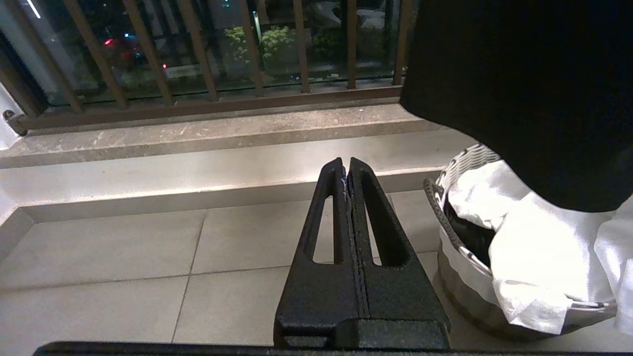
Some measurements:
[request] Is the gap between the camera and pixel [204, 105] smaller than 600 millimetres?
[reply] no
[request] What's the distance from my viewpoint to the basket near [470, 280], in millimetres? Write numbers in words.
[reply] five hundred thirty-two millimetres
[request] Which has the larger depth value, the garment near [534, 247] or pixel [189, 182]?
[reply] pixel [189, 182]
